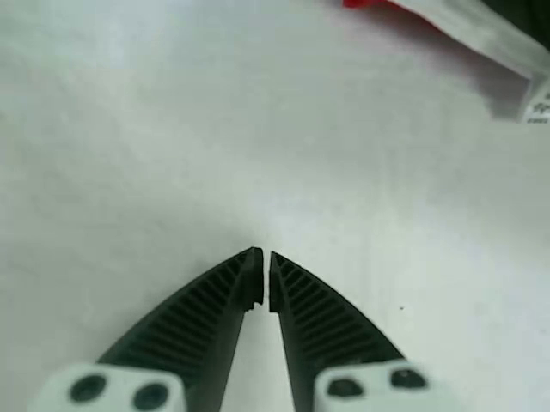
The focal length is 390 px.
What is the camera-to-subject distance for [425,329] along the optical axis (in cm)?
13.8

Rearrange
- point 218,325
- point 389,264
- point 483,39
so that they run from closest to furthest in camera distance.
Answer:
point 218,325 < point 483,39 < point 389,264

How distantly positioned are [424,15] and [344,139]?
0.044 metres

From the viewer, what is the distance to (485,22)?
0.350 ft

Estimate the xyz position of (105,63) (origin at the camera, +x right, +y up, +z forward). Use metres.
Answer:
(-0.058, 0.046, 0.126)

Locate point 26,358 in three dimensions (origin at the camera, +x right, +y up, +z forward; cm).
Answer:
(-8.1, -4.8, 12.2)

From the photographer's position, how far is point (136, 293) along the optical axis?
4.98 inches

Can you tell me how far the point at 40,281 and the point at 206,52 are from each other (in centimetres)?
9.1

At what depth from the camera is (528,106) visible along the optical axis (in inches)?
5.07

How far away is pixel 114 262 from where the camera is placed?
12.6 centimetres

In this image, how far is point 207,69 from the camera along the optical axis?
0.130 m

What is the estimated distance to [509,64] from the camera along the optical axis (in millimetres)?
121

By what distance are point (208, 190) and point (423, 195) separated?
2.96 inches

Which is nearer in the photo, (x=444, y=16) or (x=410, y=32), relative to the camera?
(x=444, y=16)

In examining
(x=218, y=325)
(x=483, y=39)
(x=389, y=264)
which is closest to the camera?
(x=218, y=325)

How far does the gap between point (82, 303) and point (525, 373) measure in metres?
0.157

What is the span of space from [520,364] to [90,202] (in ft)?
0.527

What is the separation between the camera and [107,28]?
0.126m

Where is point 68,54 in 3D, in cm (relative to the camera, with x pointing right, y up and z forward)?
(-6.9, 4.9, 12.5)

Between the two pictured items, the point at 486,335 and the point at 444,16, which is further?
the point at 486,335

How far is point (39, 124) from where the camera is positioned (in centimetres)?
12.3

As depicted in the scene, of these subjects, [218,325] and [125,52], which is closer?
[218,325]
